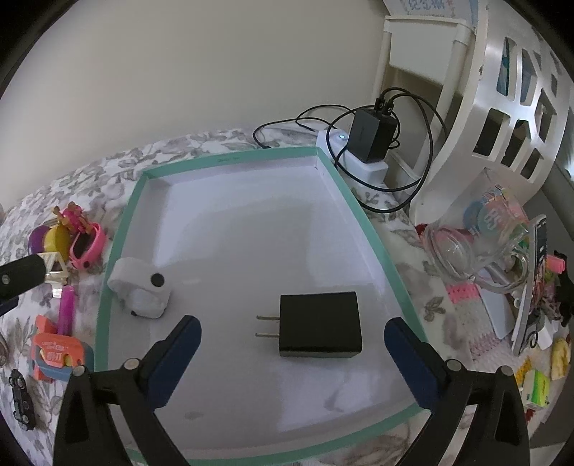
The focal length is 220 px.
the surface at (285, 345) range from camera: 12.3 centimeters
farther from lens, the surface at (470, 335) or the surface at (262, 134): the surface at (262, 134)
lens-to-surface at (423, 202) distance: 23.3 centimeters
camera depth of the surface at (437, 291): 18.1 centimeters
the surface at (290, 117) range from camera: 39.8 centimeters
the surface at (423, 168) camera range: 27.9 centimeters
